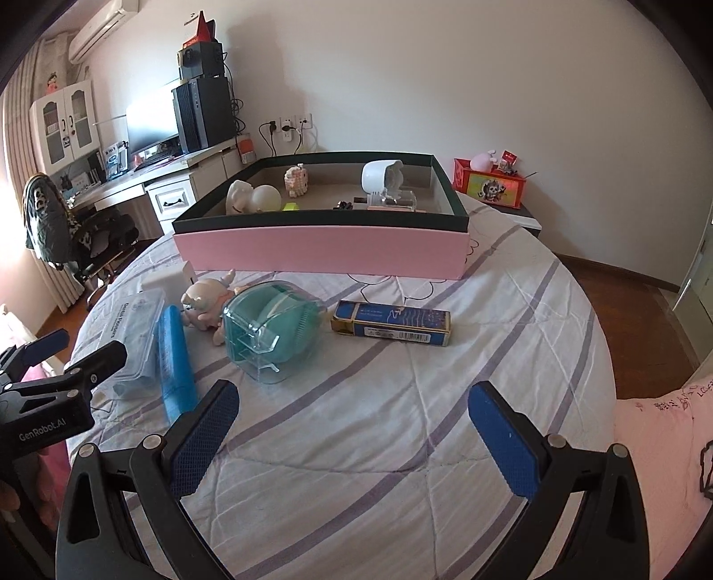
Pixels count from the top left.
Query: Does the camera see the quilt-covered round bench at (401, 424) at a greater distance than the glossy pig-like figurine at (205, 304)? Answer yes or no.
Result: No.
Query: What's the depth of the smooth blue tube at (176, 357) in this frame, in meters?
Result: Somewhere near 0.151 m.
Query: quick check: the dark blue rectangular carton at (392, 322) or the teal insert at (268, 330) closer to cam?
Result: The teal insert is the nearer one.
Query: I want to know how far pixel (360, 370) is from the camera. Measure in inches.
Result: Estimated at 6.6 in.
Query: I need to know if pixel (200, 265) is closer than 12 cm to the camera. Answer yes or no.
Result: No.
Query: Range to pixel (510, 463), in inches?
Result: The camera is 2.7 in from pixel (510, 463).
